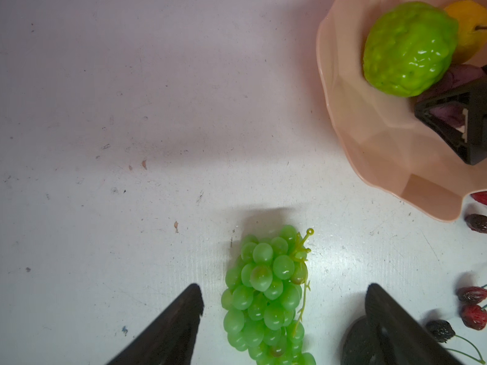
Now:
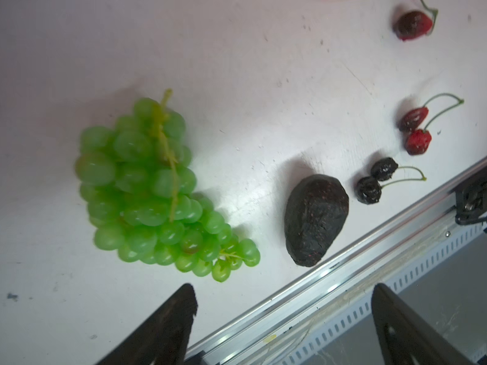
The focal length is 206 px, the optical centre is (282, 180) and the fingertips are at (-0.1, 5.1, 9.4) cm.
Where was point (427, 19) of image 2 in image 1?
out of view
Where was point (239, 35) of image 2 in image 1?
[356, 196]
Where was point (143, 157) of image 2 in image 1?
[286, 276]
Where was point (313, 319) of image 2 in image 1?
out of view
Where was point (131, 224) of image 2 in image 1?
[251, 318]
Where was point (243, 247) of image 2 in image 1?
[305, 361]
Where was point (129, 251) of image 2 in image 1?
[238, 338]
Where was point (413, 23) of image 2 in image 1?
[484, 226]
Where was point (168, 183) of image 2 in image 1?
[295, 301]
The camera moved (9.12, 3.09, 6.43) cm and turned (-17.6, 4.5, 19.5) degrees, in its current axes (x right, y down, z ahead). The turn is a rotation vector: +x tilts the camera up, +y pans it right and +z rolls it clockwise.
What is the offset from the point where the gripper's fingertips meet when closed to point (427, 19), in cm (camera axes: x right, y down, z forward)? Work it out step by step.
Same point in image 1: out of view, so can't triangulate
Estimated depth ~ 19.5 cm
Right of the camera ~ 13.8 cm
Down from the camera ~ -14.3 cm
Offset = (right, down, depth) - fingertips = (13.8, -14.3, 19.5) - (-0.1, 5.1, 9.4) = (13.9, -19.4, 10.1) cm
If I closed now, would that point be between the fingertips? no
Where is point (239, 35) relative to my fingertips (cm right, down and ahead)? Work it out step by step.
Same point in image 1: (356, 196)
Lens distortion: small
Corrected for the turn = (356, 196) rotated by (17.6, -4.5, -19.5) degrees = (331, 110)
Shift in x = 331 - 239 = 92 px
Pixels from centre = 331 - 282 = 49 px
Depth = (focal length * move right - pixels from centre * move ahead) / shift = (206 * 9.12 - 49 * 6.43) / 92 = (1878.72 - 315.07) / 92 = 1563.65 / 92 = 17.0 cm
Right of the camera ~ -3.5 cm
Down from the camera ~ -11.2 cm
Offset = (right, down, depth) - fingertips = (-3.5, -11.2, 17.0) - (-0.1, 5.1, 9.4) = (-3.4, -16.3, 7.6) cm
If I closed now, would that point be between the fingertips? no
